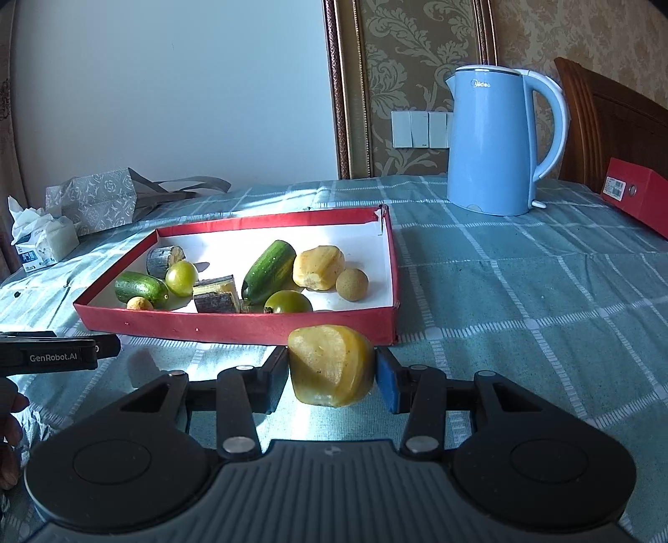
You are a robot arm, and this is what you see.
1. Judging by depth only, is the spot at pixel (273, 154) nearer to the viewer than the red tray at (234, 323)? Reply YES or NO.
NO
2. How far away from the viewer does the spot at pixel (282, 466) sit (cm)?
5.0 centimetres
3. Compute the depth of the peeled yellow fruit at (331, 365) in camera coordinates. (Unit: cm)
12.6 centimetres
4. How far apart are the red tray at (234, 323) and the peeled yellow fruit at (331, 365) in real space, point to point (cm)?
11.2 centimetres
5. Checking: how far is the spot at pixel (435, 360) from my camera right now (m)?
0.201 metres
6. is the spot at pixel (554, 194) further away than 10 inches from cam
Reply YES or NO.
YES
